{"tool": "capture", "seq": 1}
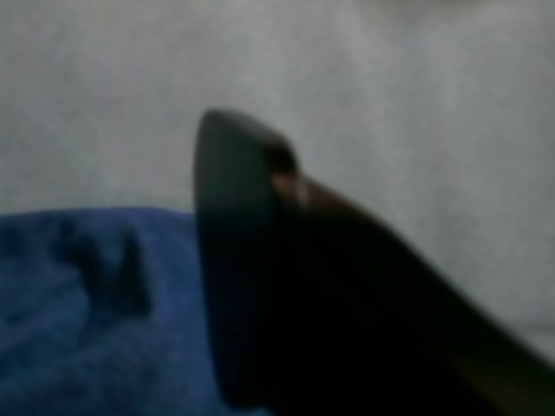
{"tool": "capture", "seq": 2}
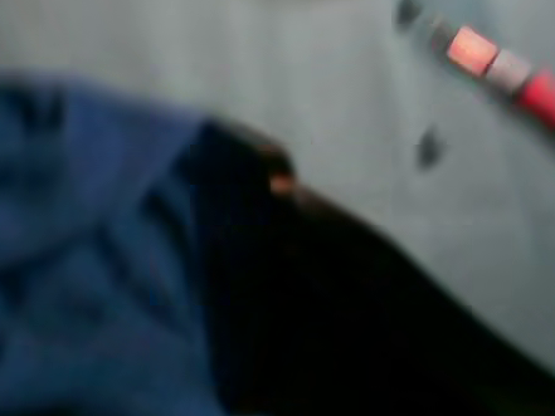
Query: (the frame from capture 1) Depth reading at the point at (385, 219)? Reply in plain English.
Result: Depth: 25.8 cm.
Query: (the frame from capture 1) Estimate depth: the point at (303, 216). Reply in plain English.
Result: It's about 8.5 cm away.
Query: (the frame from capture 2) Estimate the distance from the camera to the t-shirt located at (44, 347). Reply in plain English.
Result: Maybe 25.3 cm.
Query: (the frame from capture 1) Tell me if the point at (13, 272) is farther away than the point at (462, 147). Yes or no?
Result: no
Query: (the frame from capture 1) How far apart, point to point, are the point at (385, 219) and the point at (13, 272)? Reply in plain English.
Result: The distance is about 12.9 cm.
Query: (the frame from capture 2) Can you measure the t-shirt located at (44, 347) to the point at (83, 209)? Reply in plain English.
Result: Just about 5.8 cm.
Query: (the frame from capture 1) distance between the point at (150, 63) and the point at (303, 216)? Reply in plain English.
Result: My estimate is 17.0 cm.
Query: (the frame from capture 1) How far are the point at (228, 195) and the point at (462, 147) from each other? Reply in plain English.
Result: I'd say 19.1 cm.
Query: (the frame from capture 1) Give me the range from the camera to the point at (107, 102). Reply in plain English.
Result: It's 23.0 cm away.
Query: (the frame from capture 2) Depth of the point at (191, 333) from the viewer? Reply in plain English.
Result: 28.6 cm from the camera.
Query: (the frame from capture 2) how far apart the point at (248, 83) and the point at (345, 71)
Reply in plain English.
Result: roughly 5.6 cm
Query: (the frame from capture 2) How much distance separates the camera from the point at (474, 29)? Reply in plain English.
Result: About 42.9 cm from the camera.
